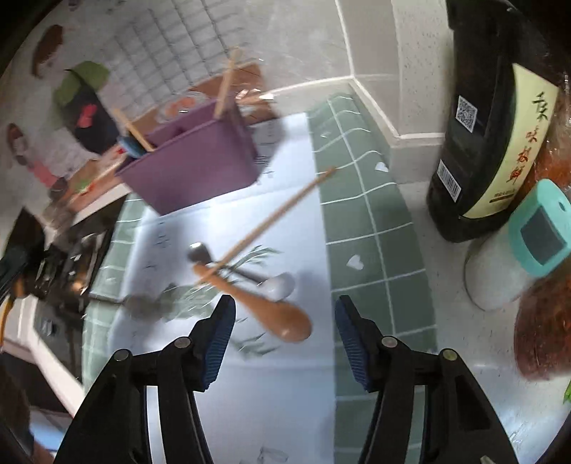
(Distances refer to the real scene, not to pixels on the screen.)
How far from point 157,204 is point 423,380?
345 mm

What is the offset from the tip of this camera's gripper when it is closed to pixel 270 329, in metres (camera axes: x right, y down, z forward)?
(-0.013, 0.037, 0.047)

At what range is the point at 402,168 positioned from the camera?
0.20 meters

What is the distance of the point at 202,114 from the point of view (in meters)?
0.24

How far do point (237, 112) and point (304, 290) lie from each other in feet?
0.73

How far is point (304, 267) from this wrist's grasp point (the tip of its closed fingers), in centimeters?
7.5

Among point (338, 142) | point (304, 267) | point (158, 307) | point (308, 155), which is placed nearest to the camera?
point (304, 267)

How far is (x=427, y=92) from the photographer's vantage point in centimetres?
12.8

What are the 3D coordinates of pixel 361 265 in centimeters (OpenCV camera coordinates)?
(6.7, 2.0, 18.3)

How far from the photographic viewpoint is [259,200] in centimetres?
25.8

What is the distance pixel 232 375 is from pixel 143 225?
10.92 inches

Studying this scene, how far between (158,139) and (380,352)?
35.4cm

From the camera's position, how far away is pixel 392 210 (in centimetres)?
19.0

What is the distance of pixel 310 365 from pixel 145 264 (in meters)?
0.26

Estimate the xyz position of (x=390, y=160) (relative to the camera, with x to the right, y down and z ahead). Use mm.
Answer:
(108, -84, 194)

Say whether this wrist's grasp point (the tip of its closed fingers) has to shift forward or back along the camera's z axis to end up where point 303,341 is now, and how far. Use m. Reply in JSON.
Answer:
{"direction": "forward", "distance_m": 0.036}

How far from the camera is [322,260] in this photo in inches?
7.87

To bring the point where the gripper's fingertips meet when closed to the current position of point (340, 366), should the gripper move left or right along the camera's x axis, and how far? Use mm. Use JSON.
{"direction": "right", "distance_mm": 42}

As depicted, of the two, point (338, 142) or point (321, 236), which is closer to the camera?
point (321, 236)

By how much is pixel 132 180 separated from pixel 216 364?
0.27 meters

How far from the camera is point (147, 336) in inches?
8.19

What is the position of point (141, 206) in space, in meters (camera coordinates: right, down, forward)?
(-0.264, -0.067, 0.338)

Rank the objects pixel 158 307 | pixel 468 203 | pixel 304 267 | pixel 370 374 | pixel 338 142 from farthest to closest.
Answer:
pixel 338 142 → pixel 158 307 → pixel 304 267 → pixel 468 203 → pixel 370 374

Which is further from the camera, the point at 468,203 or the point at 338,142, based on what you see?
the point at 338,142

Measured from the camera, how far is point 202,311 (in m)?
0.21

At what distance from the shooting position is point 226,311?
0.10 m
